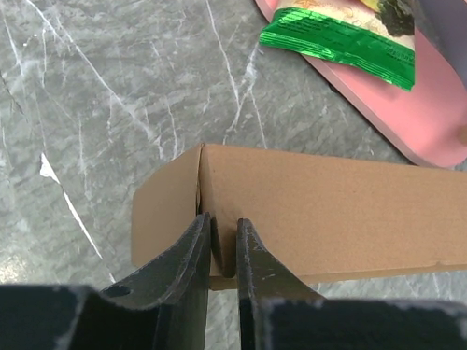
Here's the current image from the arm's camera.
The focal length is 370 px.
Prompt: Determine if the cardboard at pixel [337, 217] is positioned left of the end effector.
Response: no

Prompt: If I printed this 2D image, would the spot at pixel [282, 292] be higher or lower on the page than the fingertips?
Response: lower

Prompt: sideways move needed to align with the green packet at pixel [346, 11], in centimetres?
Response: 10.9 cm to the right

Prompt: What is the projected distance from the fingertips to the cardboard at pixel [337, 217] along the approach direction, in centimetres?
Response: 1.7 cm

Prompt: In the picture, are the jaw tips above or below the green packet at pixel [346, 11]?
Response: below

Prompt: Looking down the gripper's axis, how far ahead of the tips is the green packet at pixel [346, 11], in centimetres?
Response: 28.4 cm

